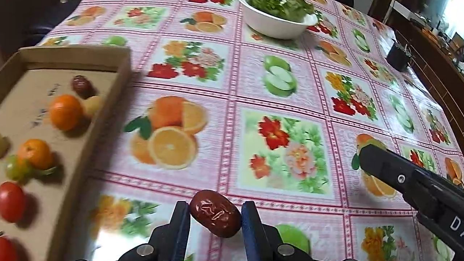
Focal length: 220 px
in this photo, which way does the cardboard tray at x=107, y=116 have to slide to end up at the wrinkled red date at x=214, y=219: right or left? right
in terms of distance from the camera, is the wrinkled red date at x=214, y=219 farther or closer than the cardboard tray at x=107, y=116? closer
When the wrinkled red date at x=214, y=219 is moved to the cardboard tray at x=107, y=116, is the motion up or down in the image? up
